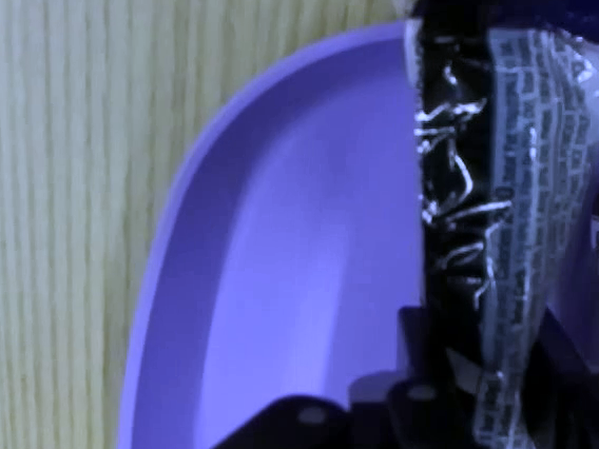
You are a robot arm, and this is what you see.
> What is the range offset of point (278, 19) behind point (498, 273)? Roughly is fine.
2 inches
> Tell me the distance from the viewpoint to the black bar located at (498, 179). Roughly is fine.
5 inches
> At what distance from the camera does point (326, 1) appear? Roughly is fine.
7 inches
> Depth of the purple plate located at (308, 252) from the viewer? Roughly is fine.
8 inches
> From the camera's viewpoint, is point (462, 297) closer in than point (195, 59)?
Yes
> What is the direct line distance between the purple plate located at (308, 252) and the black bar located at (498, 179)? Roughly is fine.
3 inches
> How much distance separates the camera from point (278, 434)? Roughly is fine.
4 inches
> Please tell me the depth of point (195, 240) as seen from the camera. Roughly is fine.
8 inches
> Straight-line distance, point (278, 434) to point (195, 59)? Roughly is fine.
4 inches
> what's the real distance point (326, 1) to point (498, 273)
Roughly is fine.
3 inches
